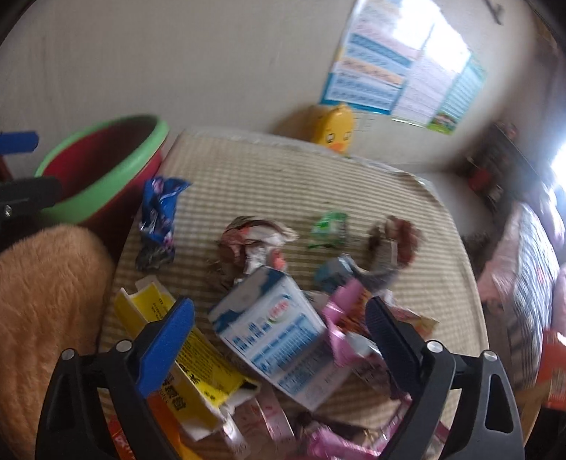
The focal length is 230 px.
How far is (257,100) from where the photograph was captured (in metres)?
0.58

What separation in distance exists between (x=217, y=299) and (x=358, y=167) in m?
0.32

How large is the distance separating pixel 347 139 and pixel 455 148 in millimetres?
1368

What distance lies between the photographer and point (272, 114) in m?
0.64

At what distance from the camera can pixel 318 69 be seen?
1.824ft

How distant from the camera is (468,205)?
4.813 feet

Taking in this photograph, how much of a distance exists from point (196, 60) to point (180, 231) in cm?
46.0

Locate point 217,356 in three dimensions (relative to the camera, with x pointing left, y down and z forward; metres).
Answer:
(0.041, 0.080, 0.124)

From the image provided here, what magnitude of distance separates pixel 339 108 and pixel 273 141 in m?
0.42

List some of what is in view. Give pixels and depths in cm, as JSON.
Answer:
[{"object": "striped tablecloth", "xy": [279, 181], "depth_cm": 30.5}, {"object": "yellow box", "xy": [207, 366], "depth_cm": 11.5}, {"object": "blue-and-white milk carton", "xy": [279, 325], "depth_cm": 12.0}]

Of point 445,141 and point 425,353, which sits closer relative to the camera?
point 425,353

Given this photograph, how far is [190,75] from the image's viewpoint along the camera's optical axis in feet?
1.42

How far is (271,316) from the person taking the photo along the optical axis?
0.12 meters

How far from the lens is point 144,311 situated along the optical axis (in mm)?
126

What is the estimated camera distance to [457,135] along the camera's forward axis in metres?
1.23

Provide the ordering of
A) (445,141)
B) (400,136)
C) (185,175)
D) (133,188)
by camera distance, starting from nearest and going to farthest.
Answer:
(133,188)
(185,175)
(400,136)
(445,141)

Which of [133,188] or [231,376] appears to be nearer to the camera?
[231,376]

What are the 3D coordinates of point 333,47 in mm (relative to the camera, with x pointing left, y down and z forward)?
(-152, -545, 500)
